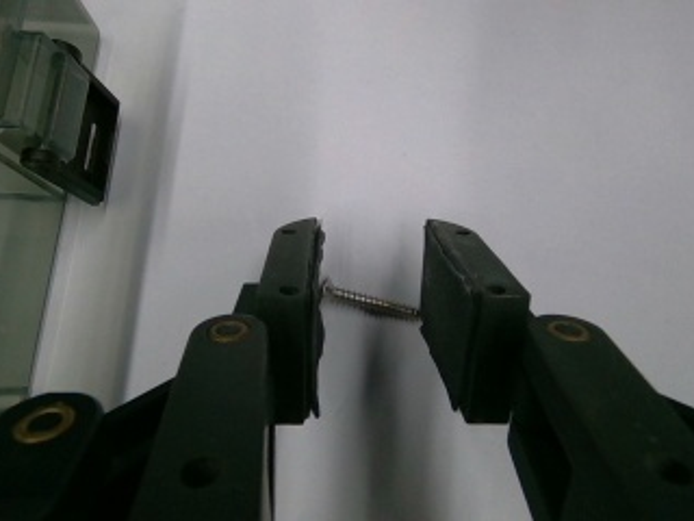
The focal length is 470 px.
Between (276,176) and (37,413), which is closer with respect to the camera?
(37,413)

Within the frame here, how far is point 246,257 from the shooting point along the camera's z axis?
0.364ft

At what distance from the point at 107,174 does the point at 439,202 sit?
80 millimetres

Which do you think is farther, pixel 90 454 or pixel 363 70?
pixel 363 70

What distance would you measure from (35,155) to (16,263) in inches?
1.14

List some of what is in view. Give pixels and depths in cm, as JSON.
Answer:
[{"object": "small screw", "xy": [374, 300], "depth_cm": 10.9}]

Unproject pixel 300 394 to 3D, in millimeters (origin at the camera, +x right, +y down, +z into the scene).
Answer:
(-7, 20, 71)

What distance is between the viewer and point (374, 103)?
0.122m

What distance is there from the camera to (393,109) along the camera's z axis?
12.2 centimetres

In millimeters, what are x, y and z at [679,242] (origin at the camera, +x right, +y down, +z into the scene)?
(82, -5, 116)

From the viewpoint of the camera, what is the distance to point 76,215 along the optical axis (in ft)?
0.368

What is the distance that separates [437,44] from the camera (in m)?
0.128

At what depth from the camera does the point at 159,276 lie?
0.109 meters

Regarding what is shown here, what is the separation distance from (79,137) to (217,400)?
75 mm

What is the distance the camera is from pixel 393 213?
0.115 meters

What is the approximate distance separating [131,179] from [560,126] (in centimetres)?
11.0

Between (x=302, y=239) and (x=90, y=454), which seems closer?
(x=90, y=454)

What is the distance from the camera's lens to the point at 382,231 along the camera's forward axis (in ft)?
0.374
